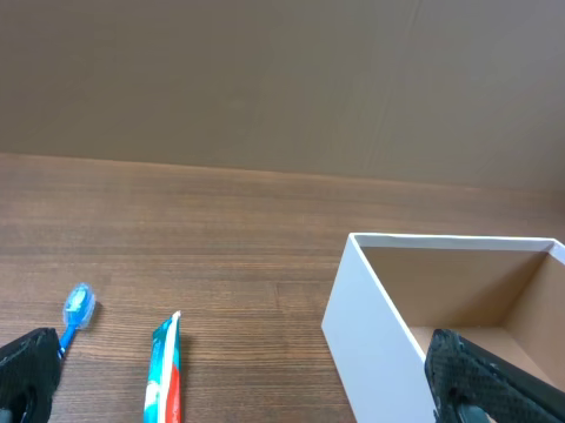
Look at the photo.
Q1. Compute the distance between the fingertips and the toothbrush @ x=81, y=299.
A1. Approximately 25.5cm.

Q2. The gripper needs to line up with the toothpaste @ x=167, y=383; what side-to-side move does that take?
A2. 5.1cm left.

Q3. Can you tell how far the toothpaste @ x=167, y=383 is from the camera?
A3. Approximately 25.3cm.

